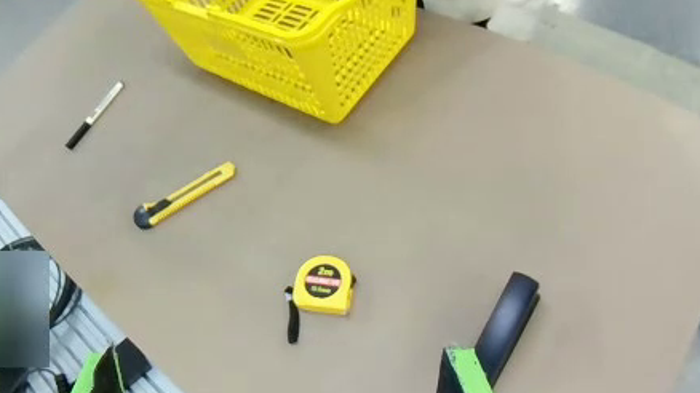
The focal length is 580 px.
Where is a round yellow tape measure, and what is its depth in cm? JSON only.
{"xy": [325, 280], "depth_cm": 58.3}
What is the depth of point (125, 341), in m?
0.799
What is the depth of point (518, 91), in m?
0.662
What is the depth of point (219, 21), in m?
0.621
